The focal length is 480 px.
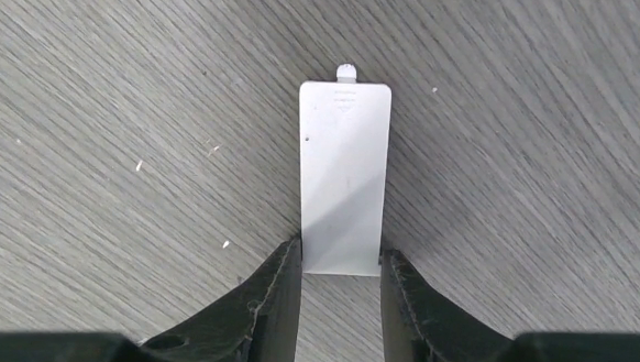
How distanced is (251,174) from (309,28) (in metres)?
0.04

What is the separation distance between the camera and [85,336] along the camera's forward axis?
3.5cm

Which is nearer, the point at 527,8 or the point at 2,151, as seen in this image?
the point at 527,8

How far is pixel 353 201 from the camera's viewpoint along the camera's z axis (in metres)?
0.14

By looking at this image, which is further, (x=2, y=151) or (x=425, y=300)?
(x=2, y=151)

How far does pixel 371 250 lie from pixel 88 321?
0.10 m

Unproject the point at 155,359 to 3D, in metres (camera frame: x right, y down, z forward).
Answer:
(-0.014, 0.016, 0.042)

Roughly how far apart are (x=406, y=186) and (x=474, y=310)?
56mm

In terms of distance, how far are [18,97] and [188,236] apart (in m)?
0.06

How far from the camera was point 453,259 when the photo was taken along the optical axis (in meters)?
0.15

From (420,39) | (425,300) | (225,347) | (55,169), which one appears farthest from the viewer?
(55,169)

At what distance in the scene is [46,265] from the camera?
15.8cm

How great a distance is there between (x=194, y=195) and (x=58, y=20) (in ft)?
0.18

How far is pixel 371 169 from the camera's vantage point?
0.13 m

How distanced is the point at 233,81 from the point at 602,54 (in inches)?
3.77

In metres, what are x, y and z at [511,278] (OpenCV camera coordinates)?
(0.064, 0.033, 0.153)

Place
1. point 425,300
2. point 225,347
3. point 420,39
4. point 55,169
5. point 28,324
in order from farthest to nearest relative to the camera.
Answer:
point 28,324, point 55,169, point 420,39, point 425,300, point 225,347

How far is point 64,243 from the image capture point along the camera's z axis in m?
0.15

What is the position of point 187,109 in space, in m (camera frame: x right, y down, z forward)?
(-0.035, -0.019, 0.131)

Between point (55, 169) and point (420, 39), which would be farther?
point (55, 169)

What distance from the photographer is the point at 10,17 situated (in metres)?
0.12

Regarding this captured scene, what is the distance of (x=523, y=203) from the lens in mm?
140

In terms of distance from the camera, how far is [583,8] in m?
0.11
